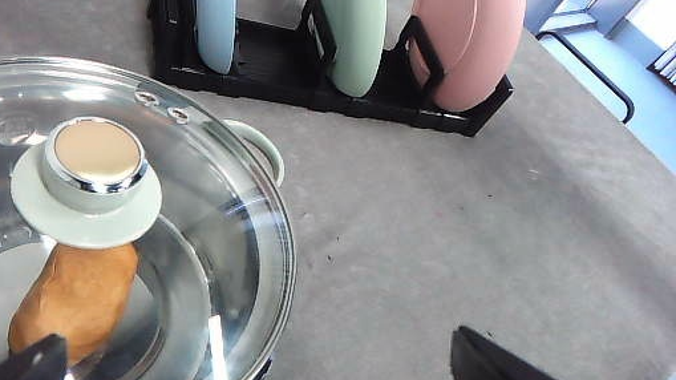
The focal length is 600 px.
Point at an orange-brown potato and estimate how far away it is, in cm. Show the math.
Pixel: (79, 295)
Opposite edges: (39, 278), (115, 323)
Size in the image = √((115 − 39)² + (323 − 278)²) = 88 px
Physical size ≈ 4.9 cm
Distance = focal length × physical size ÷ size in the image = 600 × 4.9 ÷ 88 = 33.4 cm
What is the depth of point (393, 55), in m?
0.781
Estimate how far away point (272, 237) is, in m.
0.371
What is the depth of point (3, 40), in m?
0.579
